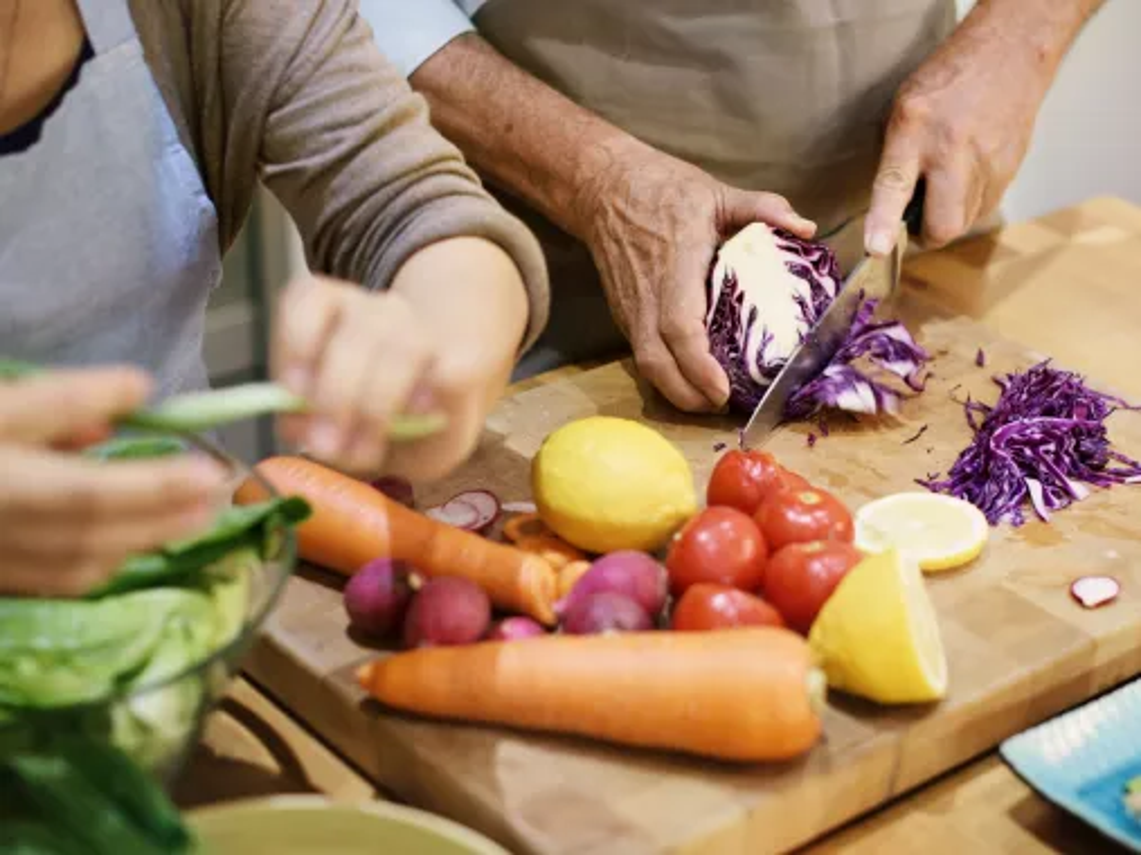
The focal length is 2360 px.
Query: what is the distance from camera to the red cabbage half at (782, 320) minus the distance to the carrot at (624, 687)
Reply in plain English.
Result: The front-to-back separation from the carrot at (624, 687) back to the red cabbage half at (782, 320) is 0.273 m.
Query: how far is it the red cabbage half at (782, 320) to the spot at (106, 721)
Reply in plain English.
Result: In the real scene, the red cabbage half at (782, 320) and the spot at (106, 721) are separated by 0.505 m, point to point.
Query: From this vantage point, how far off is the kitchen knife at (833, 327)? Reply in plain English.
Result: Measured from the camera, the kitchen knife at (833, 327) is 1.270 m away.
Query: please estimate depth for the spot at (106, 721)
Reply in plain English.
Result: The spot at (106, 721) appears at a camera distance of 0.851 m.
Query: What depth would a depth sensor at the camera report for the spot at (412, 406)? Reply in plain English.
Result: Along the camera's viewing axis, the spot at (412, 406) is 0.923 m out.
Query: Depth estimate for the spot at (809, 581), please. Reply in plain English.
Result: The camera sees the spot at (809, 581) at a depth of 1.011 m.
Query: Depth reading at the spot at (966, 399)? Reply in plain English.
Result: The spot at (966, 399) appears at a camera distance of 1.259 m.
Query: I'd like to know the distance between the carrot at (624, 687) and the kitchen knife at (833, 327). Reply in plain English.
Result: The actual distance between the carrot at (624, 687) and the kitchen knife at (833, 327) is close to 0.362 m.
